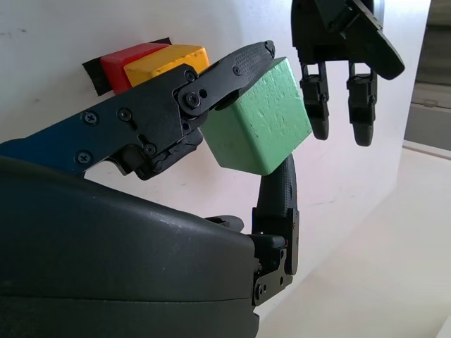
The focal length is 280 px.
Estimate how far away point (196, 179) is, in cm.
35.8
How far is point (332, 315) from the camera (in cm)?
69.3
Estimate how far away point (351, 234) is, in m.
0.78
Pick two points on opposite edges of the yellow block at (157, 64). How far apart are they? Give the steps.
Physical size: about 6.3 cm
Endpoints: (124, 71), (206, 54)
Size in the image = sqrt((206 - 124)^2 + (71 - 54)^2) = 84 px
